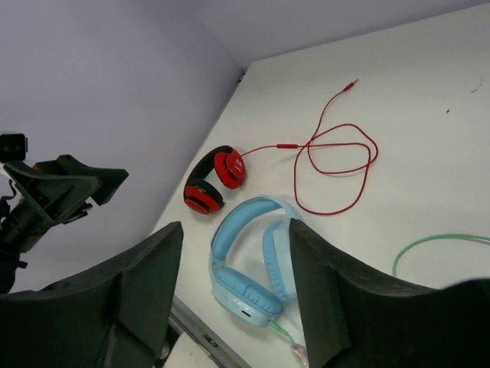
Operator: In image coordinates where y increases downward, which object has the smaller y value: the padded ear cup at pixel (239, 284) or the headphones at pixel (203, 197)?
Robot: The headphones.
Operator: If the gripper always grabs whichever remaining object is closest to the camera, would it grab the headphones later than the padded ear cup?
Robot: Yes.
